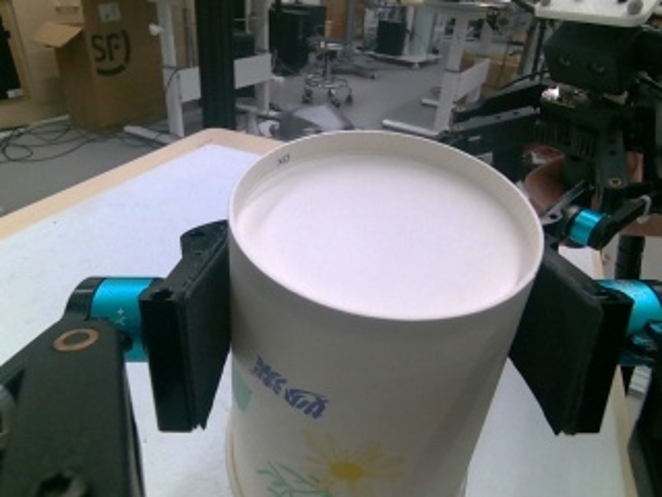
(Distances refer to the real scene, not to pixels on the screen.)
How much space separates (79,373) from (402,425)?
5.4cm

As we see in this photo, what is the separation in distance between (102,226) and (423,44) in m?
5.20

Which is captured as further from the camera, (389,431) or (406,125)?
(406,125)

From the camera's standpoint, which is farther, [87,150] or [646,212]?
[87,150]

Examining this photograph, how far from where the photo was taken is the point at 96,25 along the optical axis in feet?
7.07

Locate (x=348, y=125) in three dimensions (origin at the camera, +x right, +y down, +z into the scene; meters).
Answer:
(0.081, -0.571, 2.085)

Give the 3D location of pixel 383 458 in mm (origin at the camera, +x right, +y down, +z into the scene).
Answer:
(10, 40, 86)

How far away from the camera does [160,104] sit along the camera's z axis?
262.5 centimetres

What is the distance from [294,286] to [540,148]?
0.26m

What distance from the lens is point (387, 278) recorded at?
8.0 centimetres

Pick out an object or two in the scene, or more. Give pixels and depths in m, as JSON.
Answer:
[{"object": "cup", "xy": [381, 319], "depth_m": 0.070}]

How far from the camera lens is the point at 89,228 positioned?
0.42 metres

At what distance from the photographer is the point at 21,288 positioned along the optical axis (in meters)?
0.34

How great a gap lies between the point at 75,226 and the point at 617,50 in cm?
44.1

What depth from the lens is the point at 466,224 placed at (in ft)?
0.30

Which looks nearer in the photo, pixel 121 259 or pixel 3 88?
pixel 121 259

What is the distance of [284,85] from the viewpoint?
3.63 metres

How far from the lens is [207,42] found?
4.260 feet
